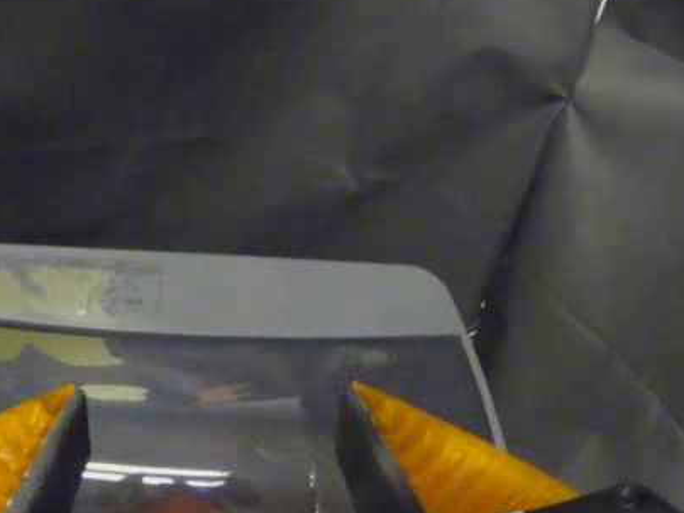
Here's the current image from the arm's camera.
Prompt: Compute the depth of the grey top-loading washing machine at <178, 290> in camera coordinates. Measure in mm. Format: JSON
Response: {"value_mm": 311}

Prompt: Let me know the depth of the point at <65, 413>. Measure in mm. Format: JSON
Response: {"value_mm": 127}

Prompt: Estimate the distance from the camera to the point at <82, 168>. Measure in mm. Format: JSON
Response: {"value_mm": 633}

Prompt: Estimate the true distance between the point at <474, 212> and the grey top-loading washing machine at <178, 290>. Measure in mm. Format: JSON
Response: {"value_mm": 489}

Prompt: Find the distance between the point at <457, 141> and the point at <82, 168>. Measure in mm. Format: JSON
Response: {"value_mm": 480}

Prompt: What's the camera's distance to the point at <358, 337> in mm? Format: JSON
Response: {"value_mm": 321}

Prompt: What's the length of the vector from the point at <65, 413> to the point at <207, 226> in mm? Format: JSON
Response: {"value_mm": 646}

